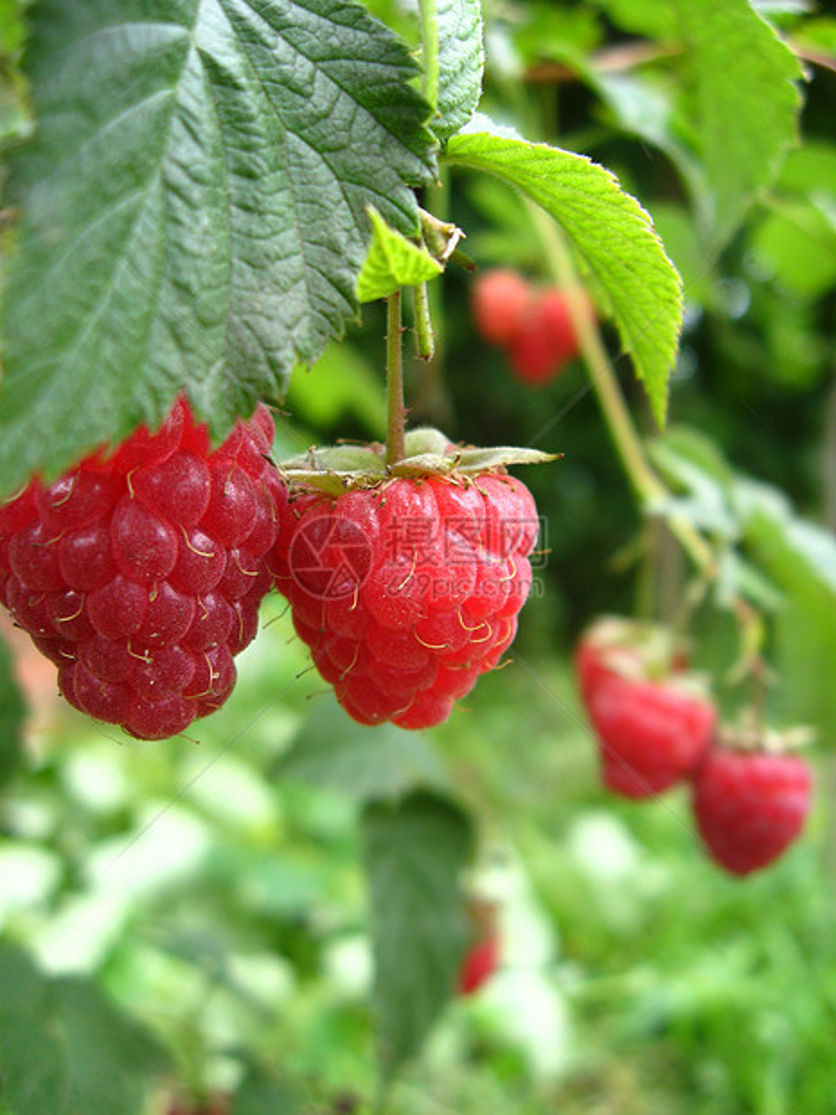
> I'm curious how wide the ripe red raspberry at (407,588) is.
roughly 20 millimetres
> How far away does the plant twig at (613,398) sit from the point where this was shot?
roughly 211 millimetres
